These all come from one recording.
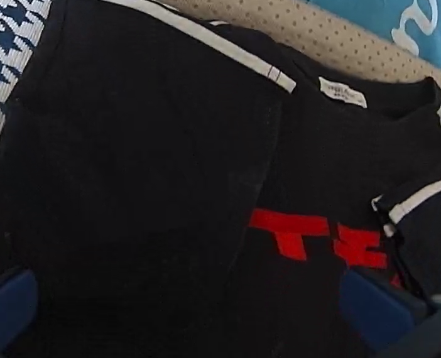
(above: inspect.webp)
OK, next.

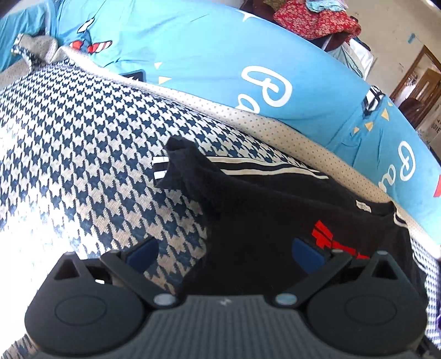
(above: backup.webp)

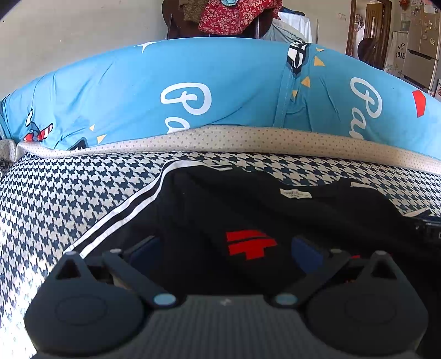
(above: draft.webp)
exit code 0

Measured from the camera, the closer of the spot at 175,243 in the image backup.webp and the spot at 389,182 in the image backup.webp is the spot at 175,243 in the image backup.webp.
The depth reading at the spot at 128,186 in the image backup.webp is 20.0 cm.
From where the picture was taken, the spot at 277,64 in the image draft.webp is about 27.0 cm away.
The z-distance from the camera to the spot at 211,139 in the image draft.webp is 31.0 cm.
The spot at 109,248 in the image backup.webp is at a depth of 16.2 cm.
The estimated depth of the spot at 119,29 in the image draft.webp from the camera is 69.9 cm.
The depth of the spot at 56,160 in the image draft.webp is 31.0 cm.
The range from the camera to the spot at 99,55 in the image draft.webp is 26.9 cm.
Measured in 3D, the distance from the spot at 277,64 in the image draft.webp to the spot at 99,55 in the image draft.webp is 32.4 cm.
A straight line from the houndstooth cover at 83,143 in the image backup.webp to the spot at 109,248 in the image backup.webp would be 13.8 cm long.
